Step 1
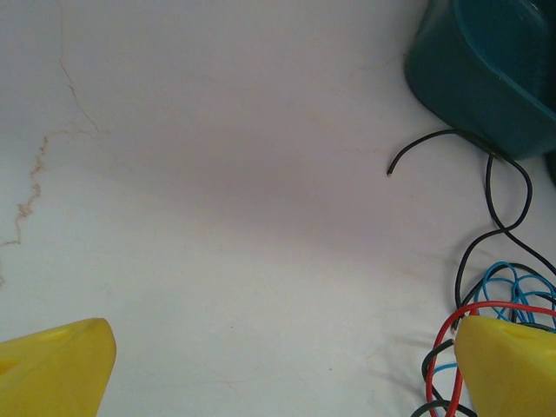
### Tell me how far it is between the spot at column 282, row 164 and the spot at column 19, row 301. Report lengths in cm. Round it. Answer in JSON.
{"estimate_cm": 16}

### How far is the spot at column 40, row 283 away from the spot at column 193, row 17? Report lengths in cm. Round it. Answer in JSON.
{"estimate_cm": 19}

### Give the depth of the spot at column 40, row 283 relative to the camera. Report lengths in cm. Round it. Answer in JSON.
{"estimate_cm": 16}

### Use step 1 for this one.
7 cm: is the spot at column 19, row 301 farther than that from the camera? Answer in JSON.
{"estimate": true}

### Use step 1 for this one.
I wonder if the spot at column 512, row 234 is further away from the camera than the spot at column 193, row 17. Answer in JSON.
{"estimate": true}

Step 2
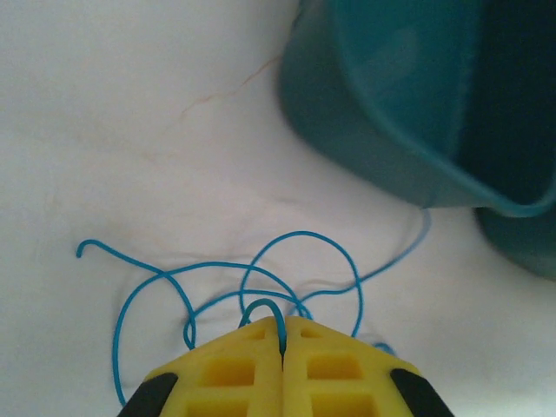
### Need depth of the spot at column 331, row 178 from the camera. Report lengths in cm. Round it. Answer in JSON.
{"estimate_cm": 19}

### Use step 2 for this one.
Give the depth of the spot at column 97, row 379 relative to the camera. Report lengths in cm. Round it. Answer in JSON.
{"estimate_cm": 13}

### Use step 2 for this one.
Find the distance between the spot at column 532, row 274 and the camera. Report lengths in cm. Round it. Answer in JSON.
{"estimate_cm": 28}

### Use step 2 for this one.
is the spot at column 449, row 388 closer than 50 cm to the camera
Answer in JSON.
{"estimate": true}

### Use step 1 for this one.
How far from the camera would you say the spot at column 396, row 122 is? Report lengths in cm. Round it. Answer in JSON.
{"estimate_cm": 26}

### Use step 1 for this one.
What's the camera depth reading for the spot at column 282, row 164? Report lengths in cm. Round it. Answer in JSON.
{"estimate_cm": 22}

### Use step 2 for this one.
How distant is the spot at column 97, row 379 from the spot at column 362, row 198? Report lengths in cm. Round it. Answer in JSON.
{"estimate_cm": 15}

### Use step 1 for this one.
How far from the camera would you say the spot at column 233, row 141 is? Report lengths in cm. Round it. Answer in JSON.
{"estimate_cm": 21}

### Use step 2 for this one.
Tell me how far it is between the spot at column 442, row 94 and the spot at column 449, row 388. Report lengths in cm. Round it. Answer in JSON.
{"estimate_cm": 20}

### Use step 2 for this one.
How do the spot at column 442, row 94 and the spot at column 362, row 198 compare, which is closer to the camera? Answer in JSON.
{"estimate": "spot at column 362, row 198"}

